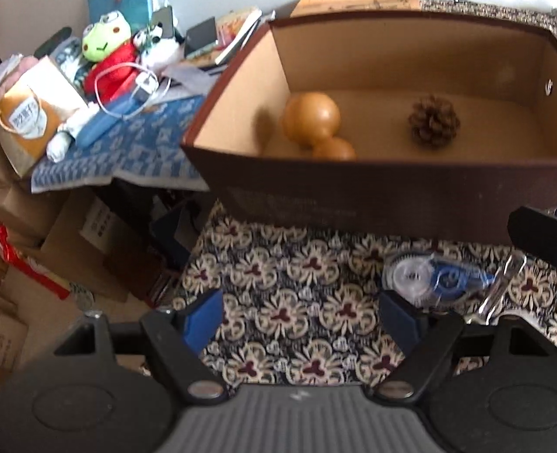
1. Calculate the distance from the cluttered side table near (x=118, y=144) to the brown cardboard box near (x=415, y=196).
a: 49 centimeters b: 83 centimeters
a
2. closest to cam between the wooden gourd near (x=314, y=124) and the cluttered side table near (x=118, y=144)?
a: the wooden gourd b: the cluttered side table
a
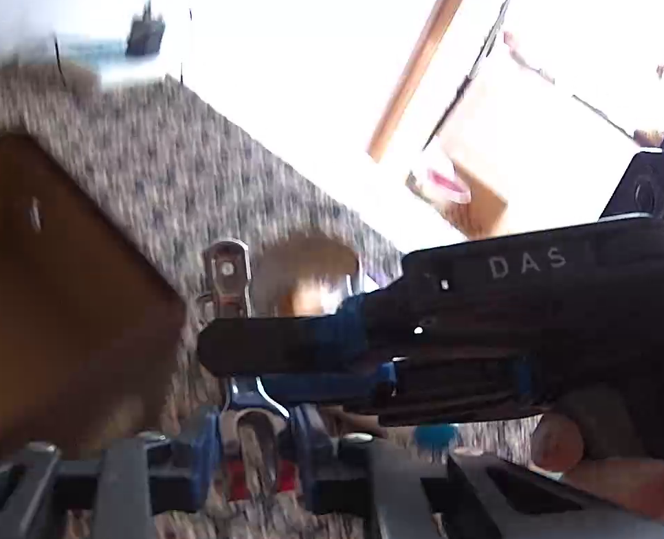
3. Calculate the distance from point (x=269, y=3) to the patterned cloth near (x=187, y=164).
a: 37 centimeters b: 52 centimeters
b
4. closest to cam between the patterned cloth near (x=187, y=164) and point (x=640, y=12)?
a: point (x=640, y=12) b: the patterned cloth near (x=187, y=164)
b
